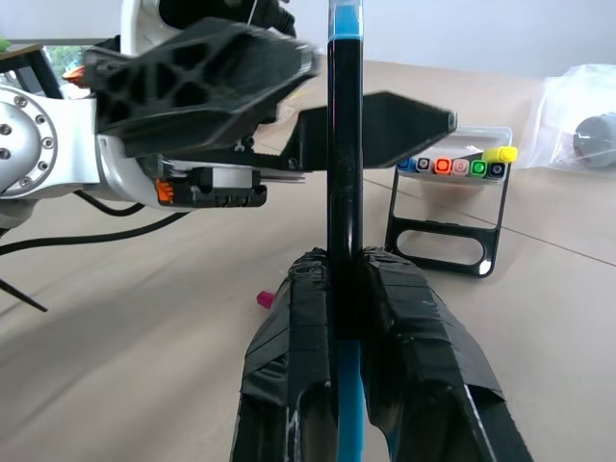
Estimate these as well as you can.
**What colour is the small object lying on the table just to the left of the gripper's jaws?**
Pink

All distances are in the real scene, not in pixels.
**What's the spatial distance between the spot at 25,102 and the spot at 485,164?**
About 24 centimetres

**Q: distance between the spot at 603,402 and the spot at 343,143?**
About 20 centimetres

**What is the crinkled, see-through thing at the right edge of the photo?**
A clear plastic bag

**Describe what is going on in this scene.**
A gripper with jaws wrapped in black tape holds a long, thin black and blue object upright over a beige table. A white and black robot arm with dark fingers reaches in from the left, close to the held object. Behind them on the right are a case of colourful markers and a clear plastic bag.

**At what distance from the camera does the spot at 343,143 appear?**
About 9 centimetres

